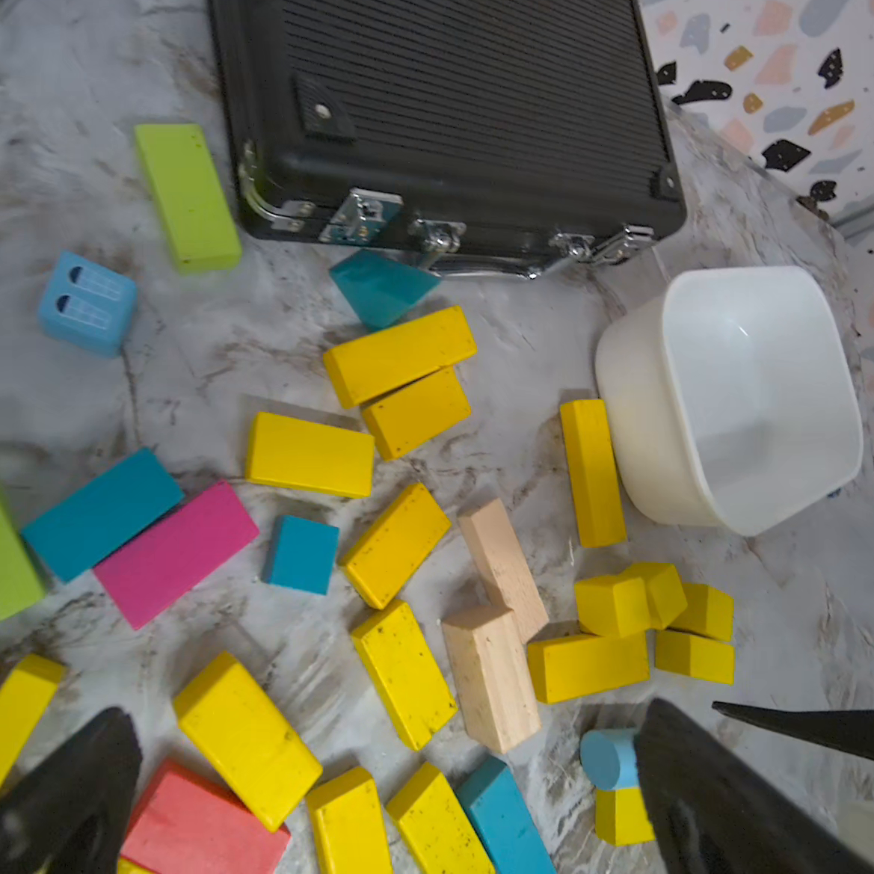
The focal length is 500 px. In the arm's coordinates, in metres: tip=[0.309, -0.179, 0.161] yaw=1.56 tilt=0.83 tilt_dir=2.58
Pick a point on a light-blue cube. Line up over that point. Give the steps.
Light-blue cube: at (86, 303)
Going straight down, the gripper lands at: (219, 631)
Gap right in the picture ≈ -0.063 m
Gap up in the picture ≈ 0.122 m
Picture right, in the arm's axes = (cos(yaw), sin(yaw)) = (cos(1.56), sin(1.56)) = (0.011, 1.000)
Picture up, in the arm's axes = (-sin(yaw), cos(yaw)) = (-1.000, 0.011)
Move = gap right × picture right + gap up × picture up = -0.063 × (0.011, 1.000) + 0.122 × (-1.000, 0.011) = (-0.123, -0.062) m
Goal = tip + move = (0.309, -0.179) + (-0.123, -0.062) = (0.186, -0.241) m
Length of the move = √((-0.123)² + (-0.062)²) = 0.138 m
Already lined up (within 0.02 m)? 0.138 ≥ 0.02, so no
